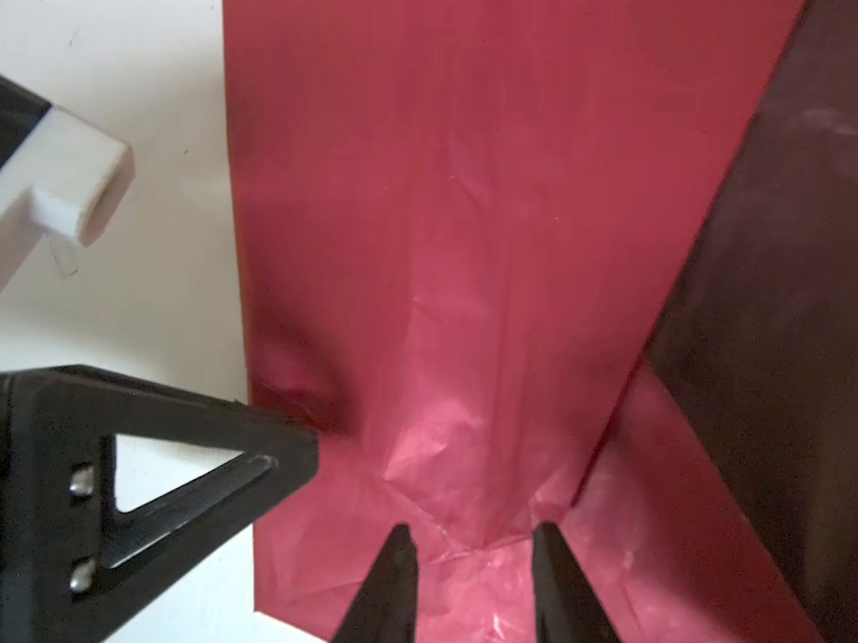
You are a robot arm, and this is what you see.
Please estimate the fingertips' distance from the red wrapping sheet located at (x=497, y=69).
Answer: roughly 16 cm
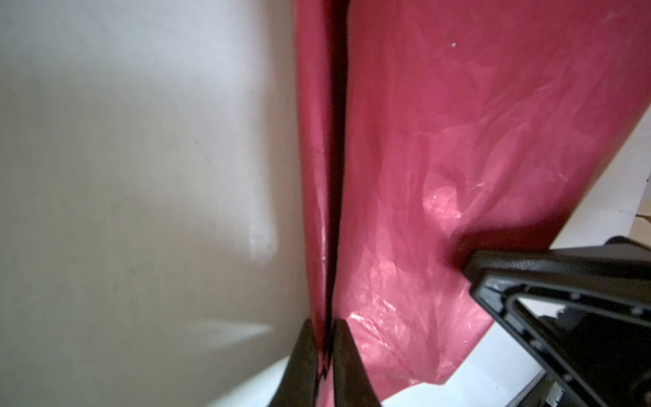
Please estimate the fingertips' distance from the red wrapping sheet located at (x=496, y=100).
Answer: roughly 11 cm
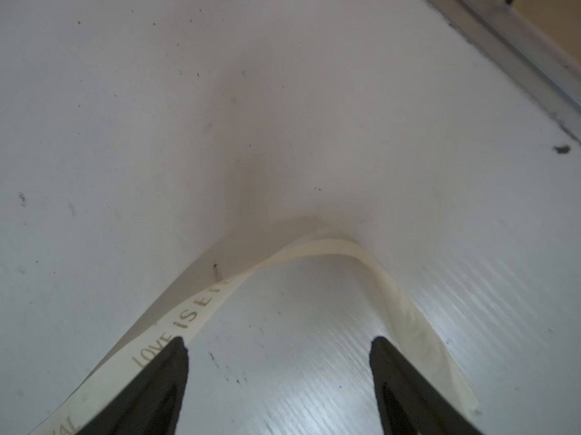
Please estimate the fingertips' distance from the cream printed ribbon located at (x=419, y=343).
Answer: roughly 7 cm
